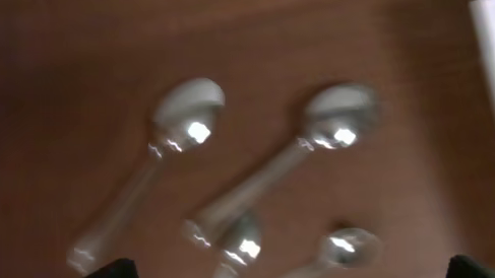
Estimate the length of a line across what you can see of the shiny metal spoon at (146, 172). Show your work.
Real size ≈ 19.4 cm
Endpoints: (78, 271), (211, 81)
Size in the image = √((211 − 78)² + (271 − 81)²) = 232 px
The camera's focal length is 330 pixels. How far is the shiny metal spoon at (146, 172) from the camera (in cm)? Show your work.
Distance from the camera = focal length × real size / size in the image = 330 × 19.4 / 232 = 27.6 cm
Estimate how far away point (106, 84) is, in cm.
27.8
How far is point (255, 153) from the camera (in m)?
0.267
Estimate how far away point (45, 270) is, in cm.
27.4
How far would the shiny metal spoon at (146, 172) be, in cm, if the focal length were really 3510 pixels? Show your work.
Distance from the camera = focal length × real size / size in the image = 3510 × 19.4 / 232 = 293.5 cm
